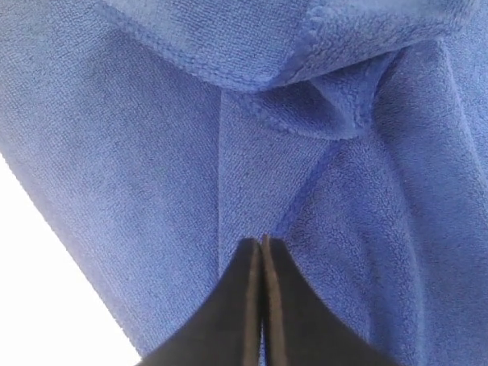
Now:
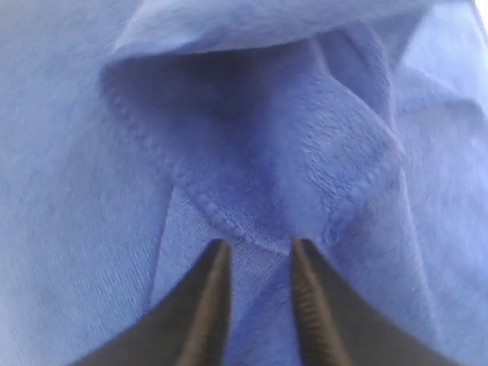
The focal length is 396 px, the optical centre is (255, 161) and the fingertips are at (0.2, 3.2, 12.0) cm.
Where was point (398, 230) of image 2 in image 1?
[439, 100]
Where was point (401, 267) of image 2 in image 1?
[446, 133]
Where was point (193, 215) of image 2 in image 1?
[241, 112]
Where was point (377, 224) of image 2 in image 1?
[418, 98]
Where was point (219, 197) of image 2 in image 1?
[261, 97]
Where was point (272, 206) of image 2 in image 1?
[311, 100]
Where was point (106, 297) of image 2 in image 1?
[182, 187]
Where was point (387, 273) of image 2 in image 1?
[436, 141]
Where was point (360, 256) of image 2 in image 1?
[406, 131]
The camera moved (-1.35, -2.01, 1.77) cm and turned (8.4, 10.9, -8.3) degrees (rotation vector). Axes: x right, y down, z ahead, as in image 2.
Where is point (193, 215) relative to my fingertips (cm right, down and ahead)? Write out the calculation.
In image 1: (241, 112)
Lens distortion: small
With the camera's turn undone = (241, 112) rotated by (-8.4, -10.9, 8.3) degrees = (168, 163)
Shift in y = 163 - 215 = -52 px
Pixels from centre = 163 - 161 = 2 px
Depth = (focal length * move down - pixels from centre * move ahead) / shift = (396 * (-2.01) - 2 * 1.77) / (-52) = (-795.96 - 3.54) / (-52) = -799.5 / (-52) = 15.4 cm
Right of the camera = (x - centre x) * depth / focal length = (193 - 255) * 15.4 / 396 = -2.4 cm
Down from the camera = (y - centre y) * depth / focal length = (215 - 161) * 15.4 / 396 = 2.1 cm
Offset = (right, down, depth) - fingertips = (-2.4, 2.1, 15.4) - (0.2, 3.2, 12.0) = (-2.6, -1.1, 3.4) cm
Between the fingers? no
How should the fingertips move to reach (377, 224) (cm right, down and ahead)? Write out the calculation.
In image 1: (418, 98)
Lens distortion: small
With the camera's turn undone = (418, 98) rotated by (-8.4, -10.9, 8.3) degrees = (337, 176)
Shift in y = 176 - 224 = -48 px
Pixels from centre = 176 - 161 = 15 px
Depth = (focal length * move down - pixels from centre * move ahead) / shift = (396 * (-2.01) - 15 * 1.77) / (-48) = (-795.96 - 26.55) / (-48) = -822.51 / (-48) = 17.1 cm
Right of the camera = (x - centre x) * depth / focal length = (377 - 255) * 17.1 / 396 = 5.3 cm
Down from the camera = (y - centre y) * depth / focal length = (224 - 161) * 17.1 / 396 = 2.7 cm
Offset = (right, down, depth) - fingertips = (5.3, 2.7, 17.1) - (0.2, 3.2, 12.0) = (5.1, -0.5, 5.1) cm
Between the fingers? no
